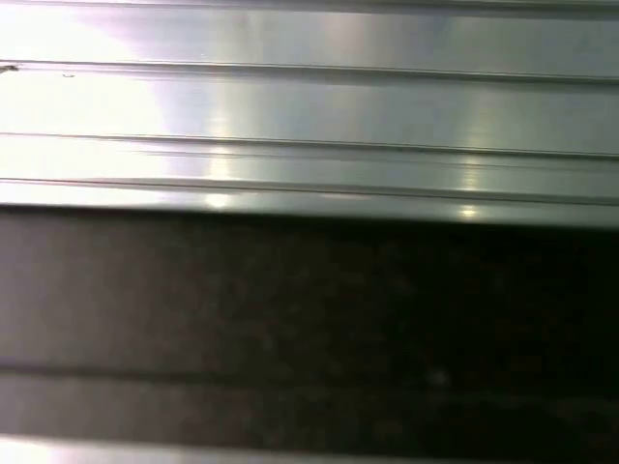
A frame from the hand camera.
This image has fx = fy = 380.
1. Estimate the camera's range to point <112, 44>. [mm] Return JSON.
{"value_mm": 205}
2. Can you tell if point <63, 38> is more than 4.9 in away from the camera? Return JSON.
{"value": true}
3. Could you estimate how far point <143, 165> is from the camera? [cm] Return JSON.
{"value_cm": 21.0}
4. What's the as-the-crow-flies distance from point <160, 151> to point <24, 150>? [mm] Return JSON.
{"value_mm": 80}
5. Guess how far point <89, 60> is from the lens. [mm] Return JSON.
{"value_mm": 206}
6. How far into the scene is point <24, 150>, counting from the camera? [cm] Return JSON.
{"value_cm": 21.4}
